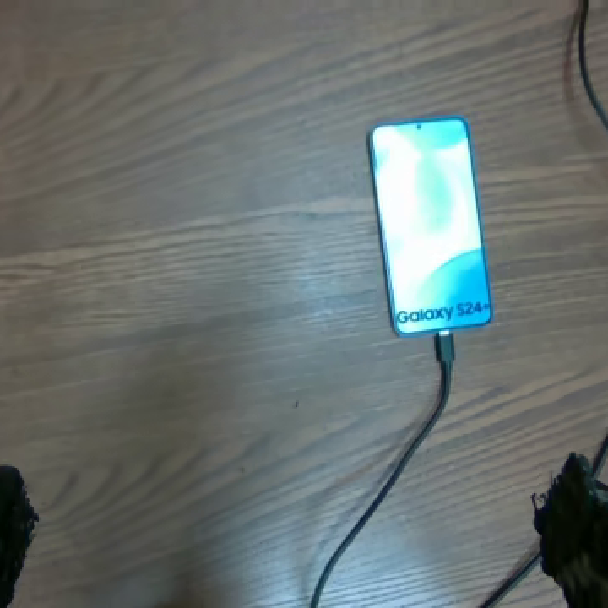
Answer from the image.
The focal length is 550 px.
The width across the phone works out to 7.7 centimetres.
